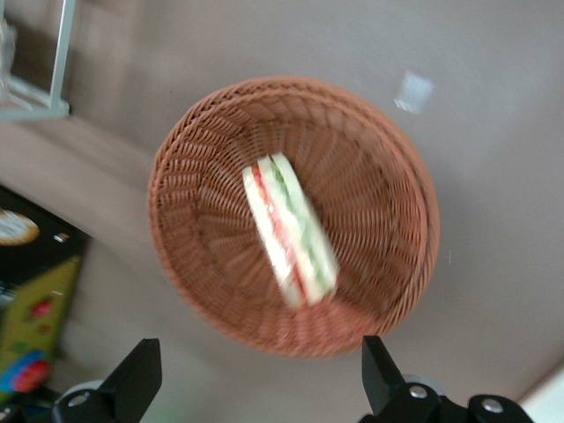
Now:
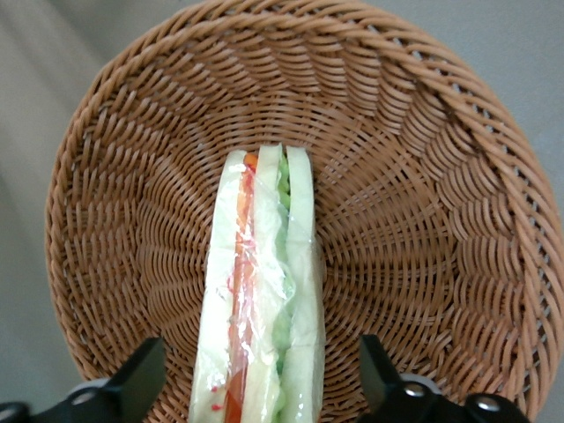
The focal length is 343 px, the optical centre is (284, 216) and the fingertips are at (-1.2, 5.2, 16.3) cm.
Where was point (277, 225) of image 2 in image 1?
[284, 198]
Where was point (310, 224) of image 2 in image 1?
[300, 192]
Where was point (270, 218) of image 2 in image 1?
[279, 196]
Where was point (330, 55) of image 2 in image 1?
[274, 102]
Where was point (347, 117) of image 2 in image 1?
[296, 126]
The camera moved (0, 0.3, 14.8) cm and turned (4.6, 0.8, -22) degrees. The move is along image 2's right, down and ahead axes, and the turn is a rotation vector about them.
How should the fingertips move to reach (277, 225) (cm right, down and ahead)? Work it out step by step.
Match in image 1: (284, 198)
Lens distortion: small
Corrected for the turn = (284, 198) rotated by (-4.6, -0.8, 22) degrees = (281, 225)
Parallax in x = 281 - 277 = 4 px, too small to triangulate
Estimated depth ~ 16.8 cm
Right of the camera = (x - centre x) * depth / focal length = (277 - 284) * 16.8 / 343 = -0.3 cm
Down from the camera = (y - centre y) * depth / focal length = (225 - 216) * 16.8 / 343 = 0.4 cm
From the fingertips = (right, down, depth) - fingertips = (-0.3, 0.4, 16.8) - (-1.2, 5.2, 16.3) = (0.9, -4.8, 0.5) cm
Is that point where the fingertips would close? no
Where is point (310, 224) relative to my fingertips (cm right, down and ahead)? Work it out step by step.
Match in image 1: (300, 192)
Lens distortion: small, but the point shifts too little to triangulate reliably
Estimated depth ~ 17.5 cm
Right of the camera = (x - centre x) * depth / focal length = (310 - 284) * 17.5 / 343 = 1.3 cm
Down from the camera = (y - centre y) * depth / focal length = (224 - 216) * 17.5 / 343 = 0.4 cm
From the fingertips = (right, down, depth) - fingertips = (1.3, 0.4, 17.5) - (-1.2, 5.2, 16.3) = (2.5, -4.8, 1.2) cm
Is that point where the fingertips would close? no
